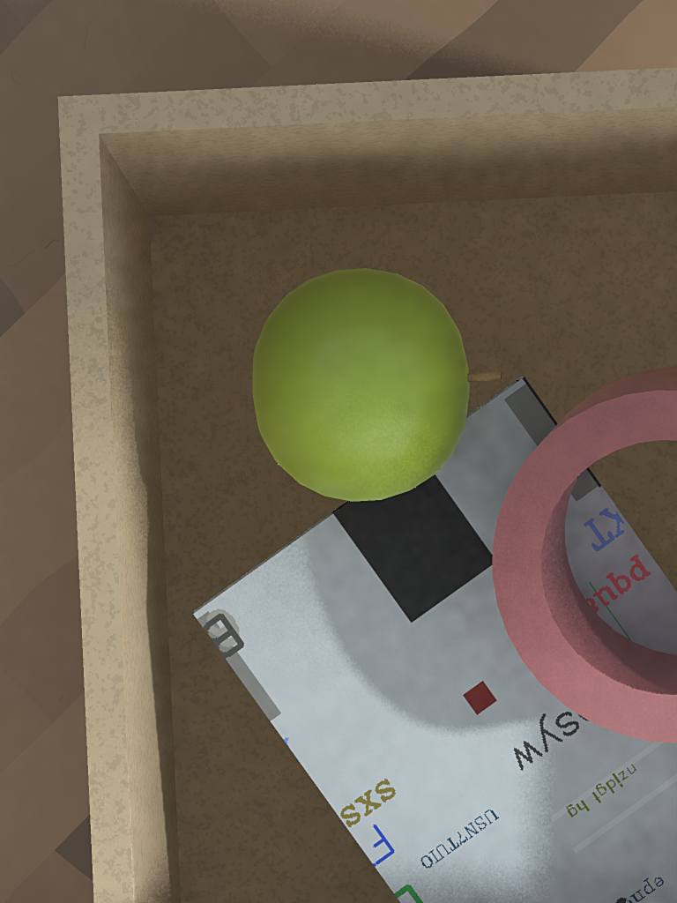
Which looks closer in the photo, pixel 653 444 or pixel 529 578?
pixel 529 578

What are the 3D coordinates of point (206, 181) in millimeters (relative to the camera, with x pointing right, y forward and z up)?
(-42, 929, 87)

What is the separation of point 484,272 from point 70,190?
0.824 ft

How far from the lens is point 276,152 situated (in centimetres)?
86.5

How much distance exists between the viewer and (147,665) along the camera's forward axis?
0.904 meters

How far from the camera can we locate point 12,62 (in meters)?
1.028

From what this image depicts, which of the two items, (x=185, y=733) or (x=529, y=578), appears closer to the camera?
(x=529, y=578)

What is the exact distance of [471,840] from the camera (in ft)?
2.968

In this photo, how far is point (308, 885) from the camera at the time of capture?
1.018 metres

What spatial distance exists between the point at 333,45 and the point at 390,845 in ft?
0.969

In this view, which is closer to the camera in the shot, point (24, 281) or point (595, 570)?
point (595, 570)

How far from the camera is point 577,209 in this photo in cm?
102.4

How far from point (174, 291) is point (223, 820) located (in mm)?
187

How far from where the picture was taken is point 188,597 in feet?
3.348

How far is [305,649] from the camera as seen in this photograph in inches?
35.44

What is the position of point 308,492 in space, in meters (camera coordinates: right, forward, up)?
(-0.011, 1.021, -0.014)

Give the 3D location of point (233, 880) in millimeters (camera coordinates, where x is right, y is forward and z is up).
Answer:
(-37, 1018, -151)

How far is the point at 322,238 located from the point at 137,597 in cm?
19.8

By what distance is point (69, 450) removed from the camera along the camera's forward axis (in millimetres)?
1025

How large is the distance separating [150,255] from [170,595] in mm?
120

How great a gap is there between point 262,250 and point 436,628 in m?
0.184
